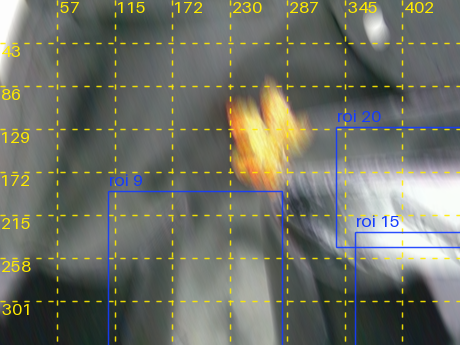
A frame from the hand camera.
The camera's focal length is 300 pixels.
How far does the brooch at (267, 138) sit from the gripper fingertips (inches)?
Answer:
About 1.7 in.
